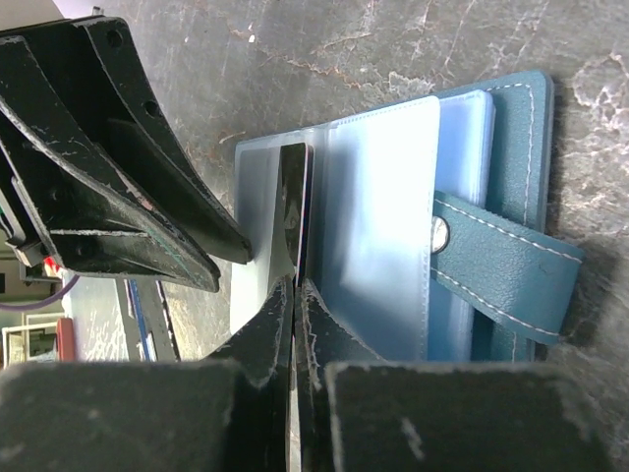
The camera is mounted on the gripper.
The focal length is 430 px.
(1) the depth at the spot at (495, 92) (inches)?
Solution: 4.4in
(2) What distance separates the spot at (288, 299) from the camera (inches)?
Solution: 4.6in
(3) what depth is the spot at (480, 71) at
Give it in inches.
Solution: 4.6in
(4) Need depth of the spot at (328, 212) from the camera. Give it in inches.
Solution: 6.2in
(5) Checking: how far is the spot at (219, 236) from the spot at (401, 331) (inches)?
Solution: 3.9in
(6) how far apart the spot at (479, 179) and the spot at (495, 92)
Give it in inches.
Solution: 0.9in
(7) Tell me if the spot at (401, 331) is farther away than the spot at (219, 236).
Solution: No
